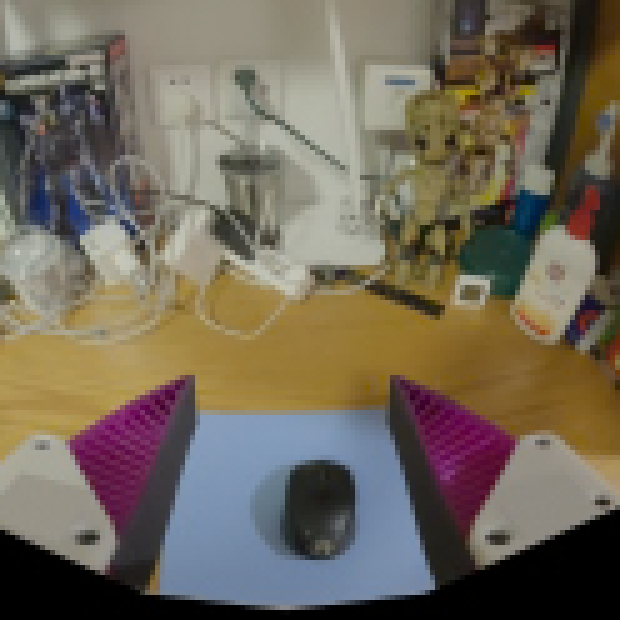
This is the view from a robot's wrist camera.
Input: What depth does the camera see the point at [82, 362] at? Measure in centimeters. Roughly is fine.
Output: 47
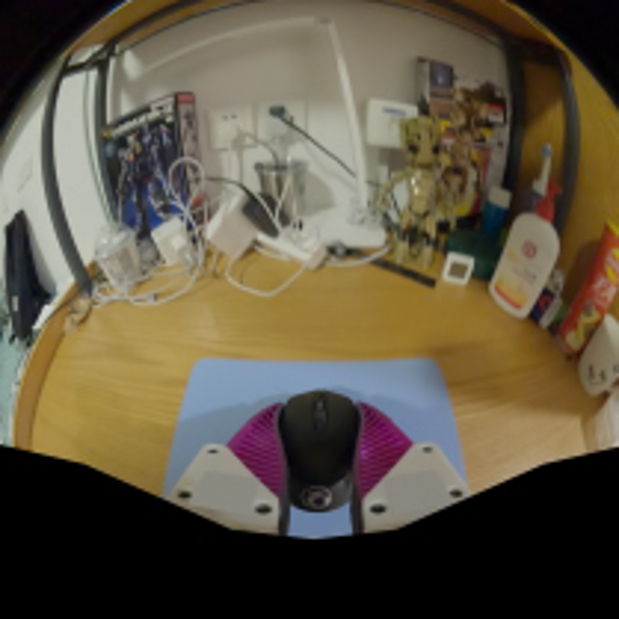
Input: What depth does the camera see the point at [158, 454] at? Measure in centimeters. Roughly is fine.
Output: 19
